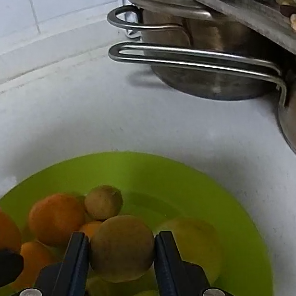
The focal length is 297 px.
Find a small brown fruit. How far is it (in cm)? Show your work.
Location: (103, 202)
Edges: (85, 209), (121, 195)
Apparent span = √((121 - 85)² + (209 - 195)²) = 39 px
Real span ≈ 2.8 cm
Depth = focal length × real span / apparent span = 297 × 2.8 / 39 = 21.3 cm
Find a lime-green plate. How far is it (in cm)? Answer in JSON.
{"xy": [213, 185], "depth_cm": 21.1}
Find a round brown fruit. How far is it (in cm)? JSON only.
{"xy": [122, 250], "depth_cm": 10.7}
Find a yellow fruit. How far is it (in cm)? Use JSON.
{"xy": [194, 243], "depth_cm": 15.3}
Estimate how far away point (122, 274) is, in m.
0.11
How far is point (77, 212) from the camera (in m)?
0.20
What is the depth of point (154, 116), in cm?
30.2
